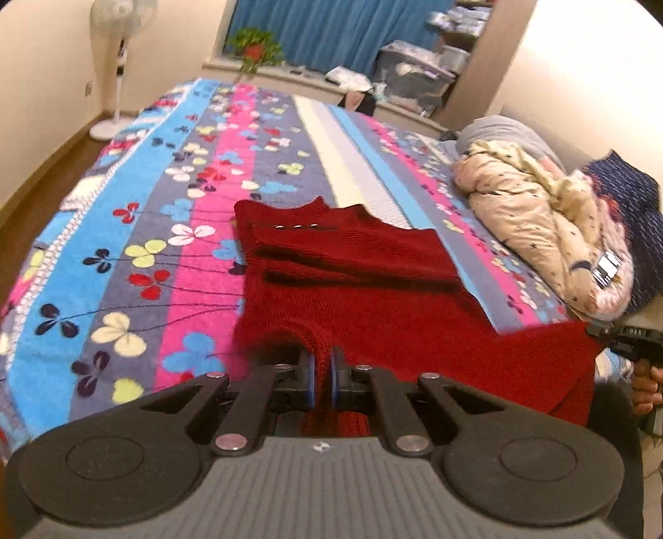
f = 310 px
[request] What's the camera depth reading for the spot at pixel (541,86)?
[reply] 156 cm
[request] Say how much deeper the spot at pixel (381,52) sits than the spot at pixel (232,168).
[reply] 153 cm
[request] The spot at pixel (379,35) is how far from the camera?
[reply] 212 cm
[request] The spot at pixel (361,163) is how far from the camera?
[reply] 102 cm
[request] how far away is the spot at pixel (306,203) from the camera in this shot
[reply] 69 cm
[request] How much distance separates the camera from the spot at pixel (488,64)?
[reply] 180 cm
